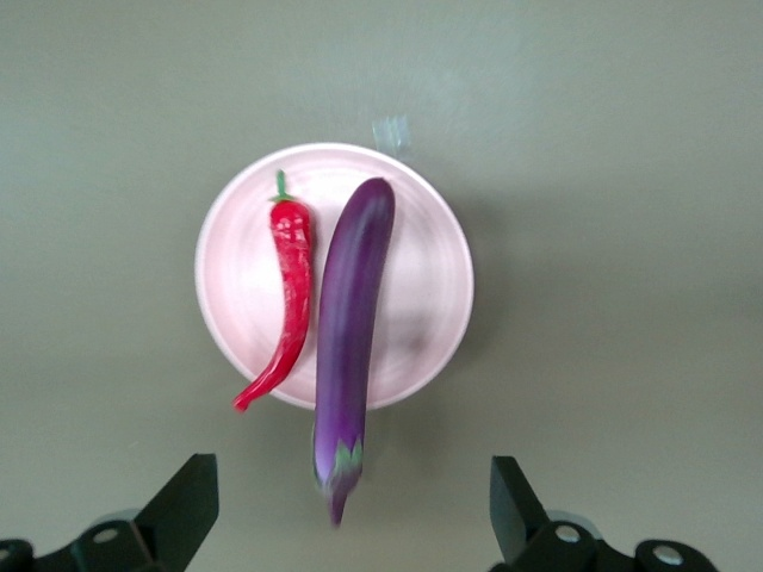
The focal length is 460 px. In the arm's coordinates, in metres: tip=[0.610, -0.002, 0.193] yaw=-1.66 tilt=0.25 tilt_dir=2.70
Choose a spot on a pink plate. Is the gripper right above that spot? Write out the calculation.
Pink plate: pixel (417, 274)
Going straight down, the gripper lands at: (392, 294)
Error right in the picture ≈ 0.019 m
Error up in the picture ≈ 0.016 m
Picture right, in the arm's axes = (cos(yaw), sin(yaw)) = (cos(-1.66), sin(-1.66)) = (-0.089, -0.996)
Picture up, in the arm's axes = (-sin(yaw), cos(yaw)) = (0.996, -0.089)
Move = error right * picture right + error up * picture up = 0.019 * (-0.089, -0.996) + 0.016 * (0.996, -0.089) = (0.014, -0.020) m
Goal = tip + move = (0.610, -0.002) + (0.014, -0.020) = (0.624, -0.022) m
Distance to move = sqrt(0.014^2 + (-0.020)^2) = 0.024 m
Lined up (within 0.02 m)? 0.024 >= 0.02, so no
